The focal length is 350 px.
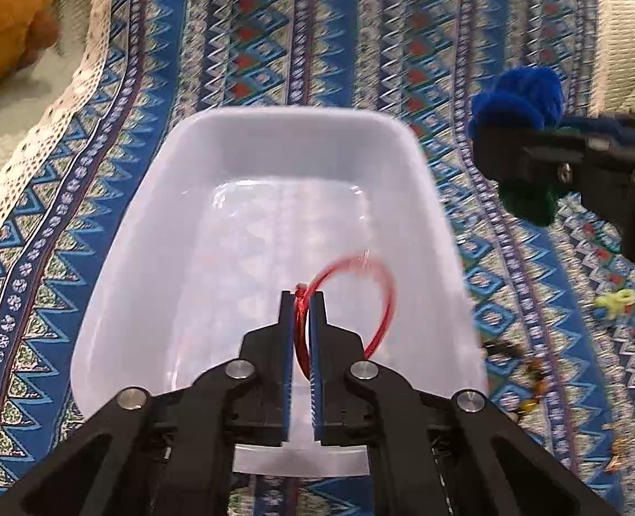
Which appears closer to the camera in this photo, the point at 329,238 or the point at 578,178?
the point at 578,178

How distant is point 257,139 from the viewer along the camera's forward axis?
1.010ft

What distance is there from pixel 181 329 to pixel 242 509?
13.4 centimetres

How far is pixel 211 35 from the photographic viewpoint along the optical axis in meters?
0.333

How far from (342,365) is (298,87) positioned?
0.360 meters

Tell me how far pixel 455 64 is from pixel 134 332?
449 mm

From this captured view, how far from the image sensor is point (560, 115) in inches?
3.73

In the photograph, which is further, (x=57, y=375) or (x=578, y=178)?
(x=57, y=375)

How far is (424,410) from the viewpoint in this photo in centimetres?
6.9

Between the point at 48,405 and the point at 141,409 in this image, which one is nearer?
the point at 141,409

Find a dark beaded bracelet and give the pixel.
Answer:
(531,366)

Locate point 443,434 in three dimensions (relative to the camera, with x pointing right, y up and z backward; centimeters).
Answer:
(2.9, -4.1, -6.8)

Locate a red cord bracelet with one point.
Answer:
[377, 295]

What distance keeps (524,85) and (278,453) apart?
0.560ft

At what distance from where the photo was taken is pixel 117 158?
0.295 meters

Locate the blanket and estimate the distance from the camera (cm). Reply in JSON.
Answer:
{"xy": [357, 19], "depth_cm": 33.6}

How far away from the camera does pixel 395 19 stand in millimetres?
336

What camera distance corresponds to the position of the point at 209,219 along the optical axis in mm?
297

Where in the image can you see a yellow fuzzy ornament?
(615, 302)

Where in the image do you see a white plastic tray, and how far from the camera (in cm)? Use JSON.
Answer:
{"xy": [122, 300], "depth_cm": 17.8}

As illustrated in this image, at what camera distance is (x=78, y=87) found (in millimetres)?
305

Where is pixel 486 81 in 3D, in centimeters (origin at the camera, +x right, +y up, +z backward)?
(23.1, 22.7, -37.8)
